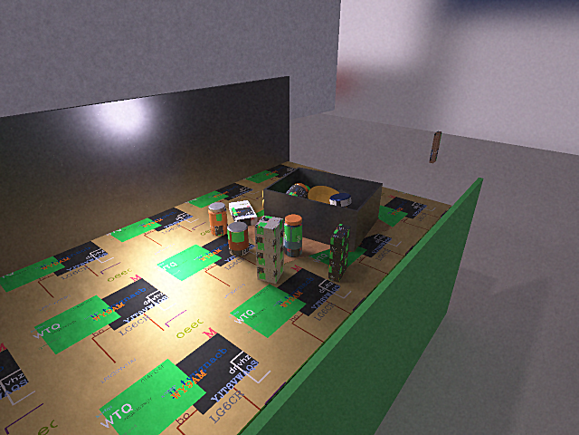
In this picture, how far from the camera is the jar near (x=293, y=236)? No need to be exact. Write numbers in words.
=> four feet
please estimate depth for the can near (x=238, y=238)
No need to be exact. Write numbers in words.
=> four feet
Can you tell how far the box near (x=270, y=248) is from the camera? No need to be exact. Write numbers in words.
=> four feet
Find the distance between the spot at pixel (x=98, y=372) and the box near (x=270, y=248). No need to be exact. Write numbers in words.
=> two feet
What is the depth separation between the spot at pixel (x=98, y=372) and the spot at pixel (x=270, y=140), the farther of the two? No need to be exact. Write numbers in words.
=> four feet
